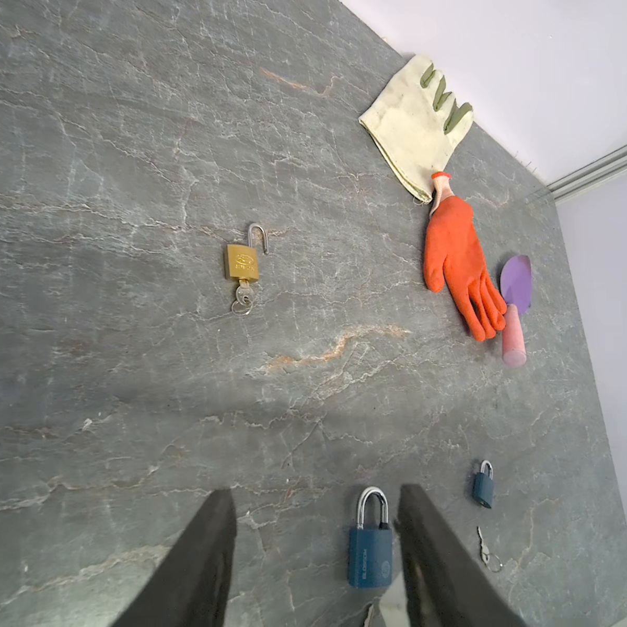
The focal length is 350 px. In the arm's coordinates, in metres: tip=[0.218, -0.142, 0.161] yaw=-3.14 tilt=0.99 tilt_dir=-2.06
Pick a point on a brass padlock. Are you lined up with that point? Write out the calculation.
Brass padlock: pixel (242, 262)
Going straight down, the gripper lands at: (157, 479)
Offset right in the picture ≈ 0.038 m
Offset up in the picture ≈ 0.139 m
Picture right, in the arm's axes = (cos(yaw), sin(yaw)) = (cos(-3.14), sin(-3.14)) = (-1.000, -0.002)
Picture up, in the arm's axes = (-sin(yaw), cos(yaw)) = (0.002, -1.000)
Move = offset right · picture right + offset up · picture up = 0.038 · (-1.000, -0.002) + 0.139 · (0.002, -1.000) = (-0.038, -0.139) m
New position = tip + move = (0.218, -0.142) + (-0.038, -0.139) = (0.180, -0.281) m
Distance to move = √((-0.038)² + (-0.139)²) = 0.144 m
Lined up (within 0.02 m)? 0.144 ≥ 0.02, so no
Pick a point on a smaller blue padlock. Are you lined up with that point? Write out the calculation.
Smaller blue padlock: pixel (483, 487)
Going straight down, the gripper lands at: (157, 479)
Offset right in the picture ≈ 0.319 m
Offset up in the picture ≈ -0.020 m
Picture right, in the arm's axes = (cos(yaw), sin(yaw)) = (cos(-3.14), sin(-3.14)) = (-1.000, -0.002)
Picture up, in the arm's axes = (-sin(yaw), cos(yaw)) = (0.002, -1.000)
Move = offset right · picture right + offset up · picture up = 0.319 · (-1.000, -0.002) + (-0.020) · (0.002, -1.000) = (-0.319, 0.019) m
New position = tip + move = (0.218, -0.142) + (-0.319, 0.019) = (-0.101, -0.123) m
Distance to move = √((-0.319)² + 0.019²) = 0.320 m
Lined up (within 0.02 m)? 0.320 ≥ 0.02, so no
